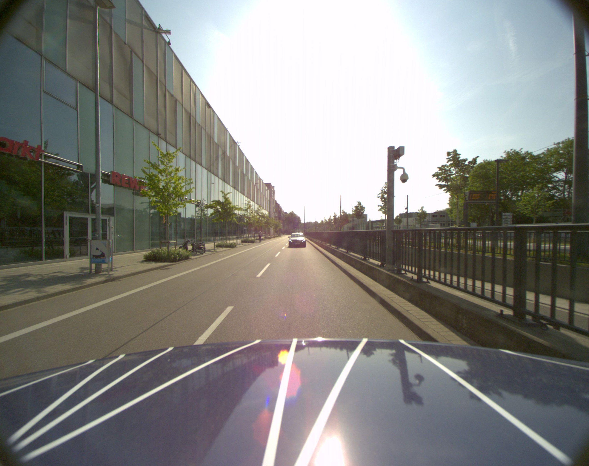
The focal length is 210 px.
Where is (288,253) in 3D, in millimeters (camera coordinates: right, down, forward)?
(-532, 1389, 15857)

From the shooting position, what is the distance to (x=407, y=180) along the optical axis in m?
5.03

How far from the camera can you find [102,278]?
762cm

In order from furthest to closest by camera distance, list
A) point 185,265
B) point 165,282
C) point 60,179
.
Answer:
point 60,179, point 185,265, point 165,282

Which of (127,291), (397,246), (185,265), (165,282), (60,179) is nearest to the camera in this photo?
(397,246)

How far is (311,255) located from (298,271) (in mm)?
5875

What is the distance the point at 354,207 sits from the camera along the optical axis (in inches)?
1247

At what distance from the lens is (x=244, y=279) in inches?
298

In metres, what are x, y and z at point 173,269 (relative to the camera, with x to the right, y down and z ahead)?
(-5.95, 1.67, 10.06)

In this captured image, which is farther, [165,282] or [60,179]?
[60,179]

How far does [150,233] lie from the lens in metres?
15.6

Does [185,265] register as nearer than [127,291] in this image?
No

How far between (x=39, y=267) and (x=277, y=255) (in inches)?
452

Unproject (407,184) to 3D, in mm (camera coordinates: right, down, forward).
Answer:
(2725, -1242, 5041)

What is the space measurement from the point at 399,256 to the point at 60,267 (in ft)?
45.4

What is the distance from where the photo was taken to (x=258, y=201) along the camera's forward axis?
191 ft

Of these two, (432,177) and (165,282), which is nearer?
(165,282)

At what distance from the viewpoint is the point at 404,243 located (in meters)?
4.41

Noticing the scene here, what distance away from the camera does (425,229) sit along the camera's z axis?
73178 millimetres

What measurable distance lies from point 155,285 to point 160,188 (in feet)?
22.6

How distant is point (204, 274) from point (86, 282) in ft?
12.1

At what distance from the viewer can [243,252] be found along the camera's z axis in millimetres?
17185

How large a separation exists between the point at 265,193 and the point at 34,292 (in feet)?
213
